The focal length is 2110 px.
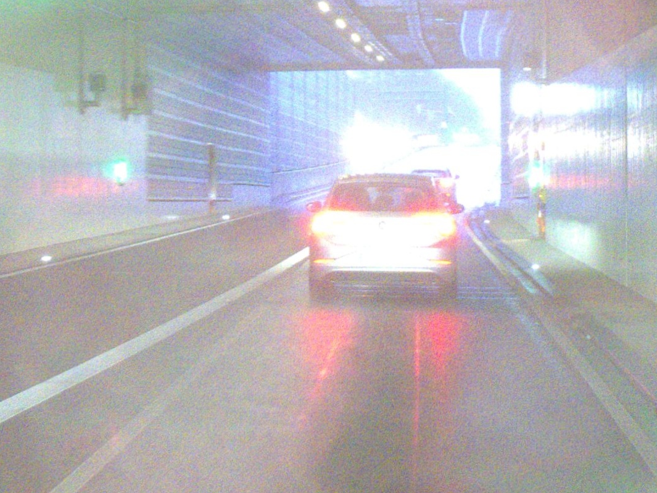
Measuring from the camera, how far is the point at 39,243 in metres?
34.7

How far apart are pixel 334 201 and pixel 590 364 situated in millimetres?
6764

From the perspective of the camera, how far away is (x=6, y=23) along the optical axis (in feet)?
106

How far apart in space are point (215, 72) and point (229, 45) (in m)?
2.66

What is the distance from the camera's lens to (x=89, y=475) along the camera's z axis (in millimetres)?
10310

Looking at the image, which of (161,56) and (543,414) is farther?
(161,56)

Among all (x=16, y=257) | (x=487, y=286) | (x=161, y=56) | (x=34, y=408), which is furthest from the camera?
(x=161, y=56)

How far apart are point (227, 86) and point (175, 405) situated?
4636 centimetres

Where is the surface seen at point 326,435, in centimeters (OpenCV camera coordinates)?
(-1, 108, 1217)

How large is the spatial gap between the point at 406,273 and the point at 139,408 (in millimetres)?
9796

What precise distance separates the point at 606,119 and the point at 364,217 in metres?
9.32

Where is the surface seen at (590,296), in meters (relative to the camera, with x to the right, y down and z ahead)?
(3.11, 0.59, 25.18)

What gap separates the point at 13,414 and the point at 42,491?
2.95m

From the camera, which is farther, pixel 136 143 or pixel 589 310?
pixel 136 143

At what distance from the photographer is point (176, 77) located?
4997 cm

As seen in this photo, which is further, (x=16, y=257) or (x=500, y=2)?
(x=500, y=2)

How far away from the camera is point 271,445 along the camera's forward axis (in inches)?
454

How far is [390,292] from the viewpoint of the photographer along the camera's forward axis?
22.9 meters

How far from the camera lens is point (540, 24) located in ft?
169

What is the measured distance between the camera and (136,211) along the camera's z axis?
44523 mm

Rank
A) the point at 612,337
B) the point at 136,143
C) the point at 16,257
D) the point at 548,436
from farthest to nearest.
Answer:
the point at 136,143 > the point at 16,257 > the point at 612,337 > the point at 548,436

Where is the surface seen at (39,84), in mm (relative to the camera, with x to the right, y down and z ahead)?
(-4739, -2635, 34644)

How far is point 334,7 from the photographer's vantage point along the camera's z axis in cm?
4669
